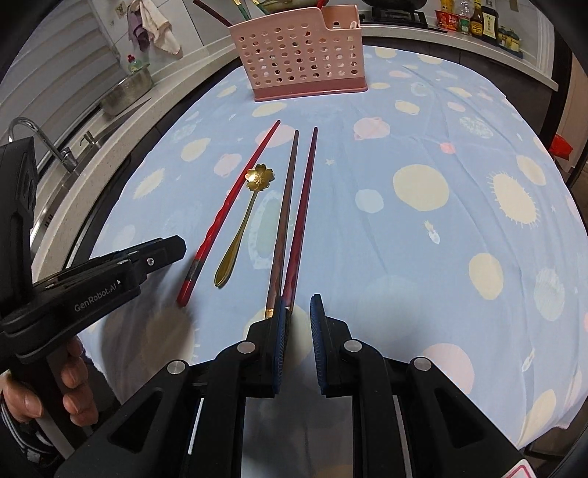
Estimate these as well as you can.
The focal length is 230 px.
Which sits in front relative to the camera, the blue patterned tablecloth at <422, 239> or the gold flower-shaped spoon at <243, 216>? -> the blue patterned tablecloth
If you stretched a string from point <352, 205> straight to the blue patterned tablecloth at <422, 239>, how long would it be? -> 2.4 inches
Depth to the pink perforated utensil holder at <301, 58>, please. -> 9.4 inches
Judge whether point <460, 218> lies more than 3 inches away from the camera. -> yep
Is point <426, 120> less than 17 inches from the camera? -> yep
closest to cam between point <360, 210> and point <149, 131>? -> point <360, 210>
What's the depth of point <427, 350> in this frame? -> 4.3 inches
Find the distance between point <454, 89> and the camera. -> 9.7 inches
